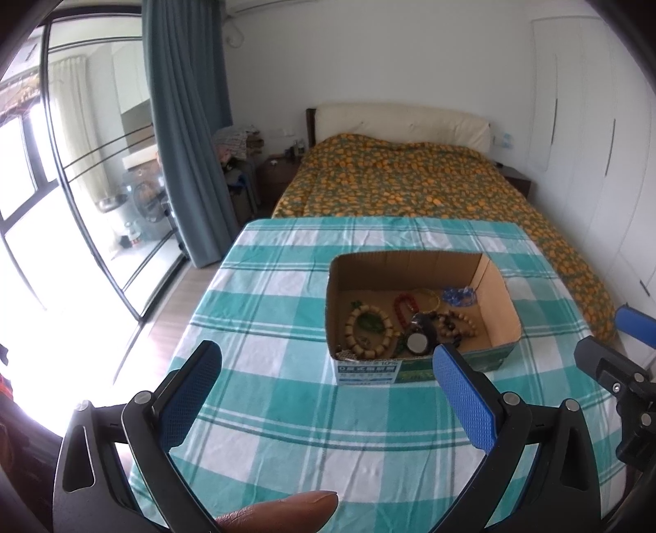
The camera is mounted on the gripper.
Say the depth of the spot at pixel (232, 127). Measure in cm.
205.3 centimeters.
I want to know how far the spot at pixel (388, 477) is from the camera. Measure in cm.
23.3 centimeters.
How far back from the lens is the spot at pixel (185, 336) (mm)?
423 millimeters.
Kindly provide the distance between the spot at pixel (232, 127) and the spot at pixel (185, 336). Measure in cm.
232.0 centimeters.
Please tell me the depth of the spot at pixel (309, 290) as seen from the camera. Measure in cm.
50.0 centimeters.
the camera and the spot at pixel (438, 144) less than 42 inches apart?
Nope.
